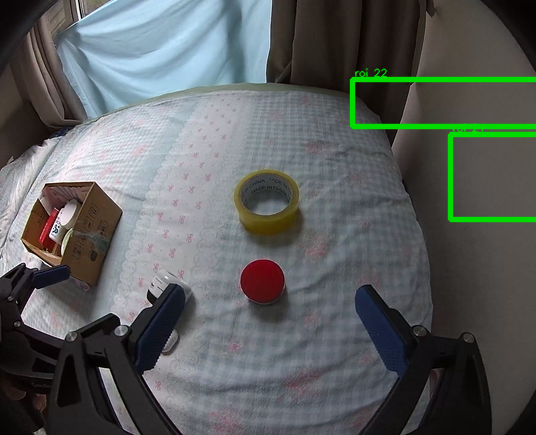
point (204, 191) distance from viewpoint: 34 cm
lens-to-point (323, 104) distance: 46 cm
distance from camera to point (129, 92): 73 cm
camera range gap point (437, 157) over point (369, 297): 28 cm
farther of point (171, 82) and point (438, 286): point (171, 82)
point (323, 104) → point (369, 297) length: 53 cm
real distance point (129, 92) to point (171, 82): 29 cm
